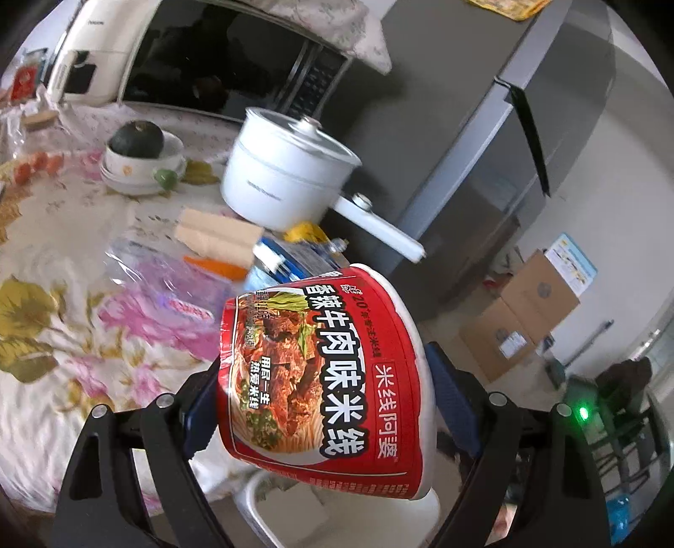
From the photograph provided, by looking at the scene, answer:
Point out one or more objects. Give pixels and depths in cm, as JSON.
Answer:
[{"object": "white pot", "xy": [287, 177], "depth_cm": 37.7}, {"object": "red instant-noodle cup", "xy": [324, 371], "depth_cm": 8.9}, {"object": "microwave", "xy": [219, 72], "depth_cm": 35.8}, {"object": "dark squash", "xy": [135, 139], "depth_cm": 27.6}, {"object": "grey fridge", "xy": [485, 148], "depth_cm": 40.0}]

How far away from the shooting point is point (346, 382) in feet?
0.29

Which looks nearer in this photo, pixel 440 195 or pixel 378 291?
pixel 378 291

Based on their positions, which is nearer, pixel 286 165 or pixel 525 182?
pixel 286 165

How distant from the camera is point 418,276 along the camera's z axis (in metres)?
0.69

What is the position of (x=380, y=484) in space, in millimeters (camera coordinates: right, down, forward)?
(19, 78, 75)

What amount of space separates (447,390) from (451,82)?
2.130 feet

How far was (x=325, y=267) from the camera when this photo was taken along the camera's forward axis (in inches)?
13.72

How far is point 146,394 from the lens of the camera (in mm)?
171

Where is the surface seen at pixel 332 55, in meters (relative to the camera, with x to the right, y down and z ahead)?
(0.001, -0.493, 0.416)

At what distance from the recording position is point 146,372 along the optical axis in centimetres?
18.5

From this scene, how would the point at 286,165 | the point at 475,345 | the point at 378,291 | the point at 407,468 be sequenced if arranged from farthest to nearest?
the point at 475,345 → the point at 286,165 → the point at 378,291 → the point at 407,468

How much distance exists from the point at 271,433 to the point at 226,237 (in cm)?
32.3

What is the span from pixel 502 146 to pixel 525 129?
4.50 inches

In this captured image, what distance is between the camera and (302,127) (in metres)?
0.41

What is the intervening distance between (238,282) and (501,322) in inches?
46.34

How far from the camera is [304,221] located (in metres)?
0.45

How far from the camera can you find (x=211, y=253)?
339mm
